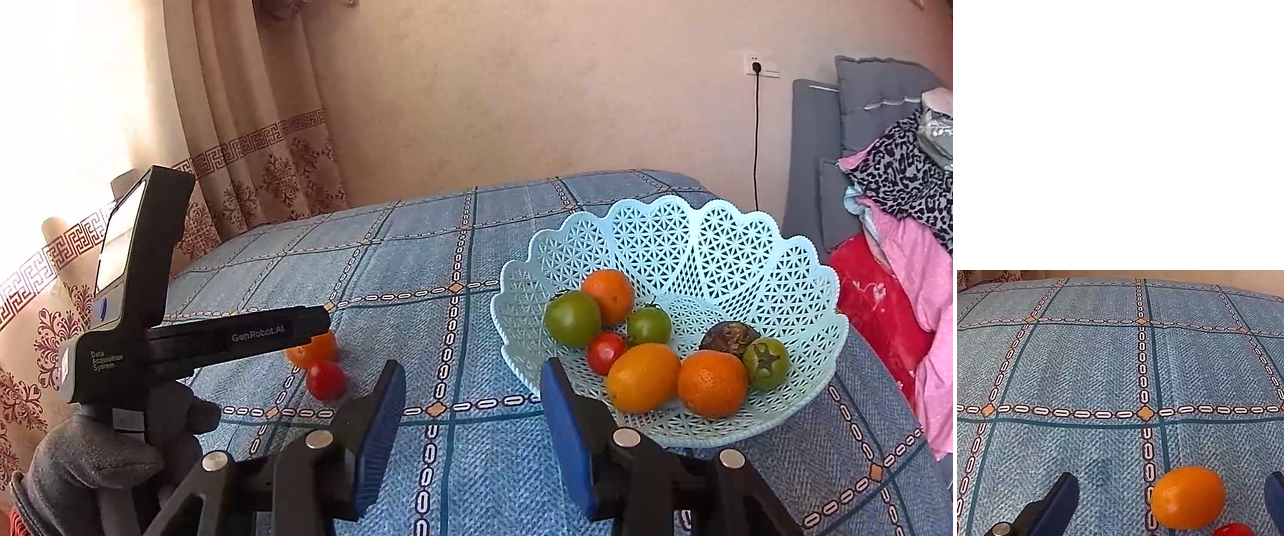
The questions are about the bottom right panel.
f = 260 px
Q: I'm trying to figure out if the point at (1181, 532) or the point at (1256, 390) is closer to the camera. Which?
A: The point at (1181, 532).
Q: Which of these is closer to the viewer: the point at (1124, 285) or the point at (1201, 441)?
A: The point at (1201, 441).
Q: Find which of the point at (1113, 491) and the point at (961, 387) lies farther from the camera.
A: The point at (961, 387).
Q: Please determine how far apart the point at (961, 387) and the point at (1181, 532) are. (Unit: millimetres)
A: 217 mm.
Q: Say the depth of the point at (1230, 477). (Unit: millimetres)
A: 162 mm.
